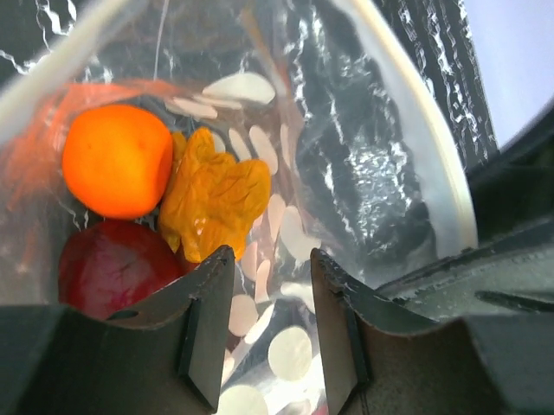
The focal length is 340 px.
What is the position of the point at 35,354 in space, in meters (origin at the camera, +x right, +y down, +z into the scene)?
(-0.023, 0.014, 0.032)

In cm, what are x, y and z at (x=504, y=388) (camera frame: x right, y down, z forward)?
(2.2, 1.7, 3.2)

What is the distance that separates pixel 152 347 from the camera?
56mm

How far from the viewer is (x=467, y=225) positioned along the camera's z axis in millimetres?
123

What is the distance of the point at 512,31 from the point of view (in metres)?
0.540

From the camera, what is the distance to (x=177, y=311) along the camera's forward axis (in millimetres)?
73

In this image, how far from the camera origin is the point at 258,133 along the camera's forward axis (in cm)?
33.1

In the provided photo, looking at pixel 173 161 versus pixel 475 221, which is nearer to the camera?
pixel 475 221

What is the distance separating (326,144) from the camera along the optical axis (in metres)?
0.366

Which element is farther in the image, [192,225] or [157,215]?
[157,215]

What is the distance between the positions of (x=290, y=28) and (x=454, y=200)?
30.0 centimetres

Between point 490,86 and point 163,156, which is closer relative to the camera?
point 163,156

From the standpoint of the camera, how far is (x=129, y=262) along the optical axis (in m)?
0.202

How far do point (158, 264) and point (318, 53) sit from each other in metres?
0.285

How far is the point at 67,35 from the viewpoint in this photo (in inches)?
9.59

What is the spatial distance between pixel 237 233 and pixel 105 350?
169mm

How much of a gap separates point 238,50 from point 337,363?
0.994 ft
